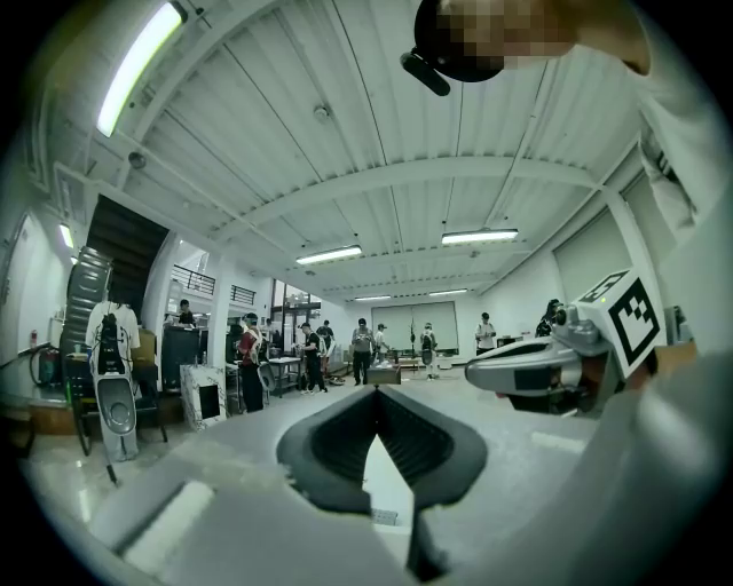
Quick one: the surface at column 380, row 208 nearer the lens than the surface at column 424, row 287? yep
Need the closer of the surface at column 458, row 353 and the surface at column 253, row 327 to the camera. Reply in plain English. The surface at column 253, row 327, by the look of it.
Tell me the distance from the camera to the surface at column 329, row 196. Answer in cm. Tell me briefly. Depth: 164 cm.
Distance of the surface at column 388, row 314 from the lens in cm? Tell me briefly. Around 579 cm.
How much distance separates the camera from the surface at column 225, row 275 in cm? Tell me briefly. Roughly 233 cm from the viewpoint.
